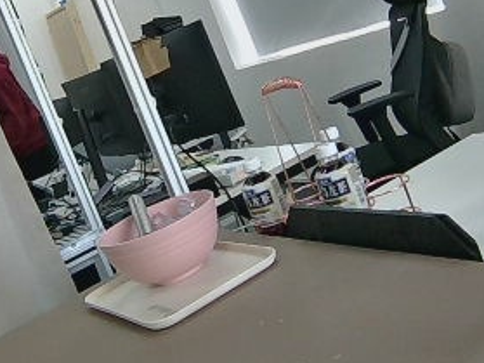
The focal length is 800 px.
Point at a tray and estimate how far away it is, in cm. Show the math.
Location: (155, 308)
Opposite edges: (107, 313), (275, 257)
Apparent span = √((275 − 107)² + (313 − 257)²) = 177 px
Actual span ≈ 26.1 cm
Distance from the camera = focal length × actual span ÷ apparent span = 800 × 26.1 ÷ 177 = 118.0 cm
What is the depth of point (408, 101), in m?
2.987
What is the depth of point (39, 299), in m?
1.947
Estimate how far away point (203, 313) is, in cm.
105.7
